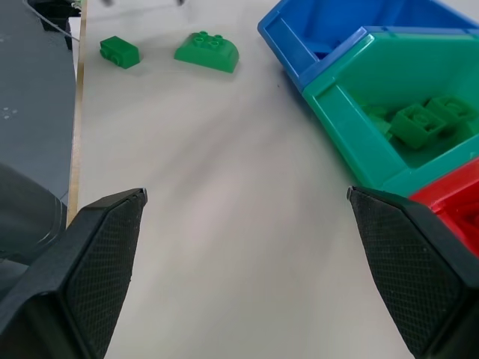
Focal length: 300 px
What's the camera's distance to the square green block at x=118, y=51?
a: 27.3 cm b: 121.4 cm c: 255.9 cm d: 57.6 cm
a
Tell me how wide the square green block at x=118, y=51 is.
2.4 cm
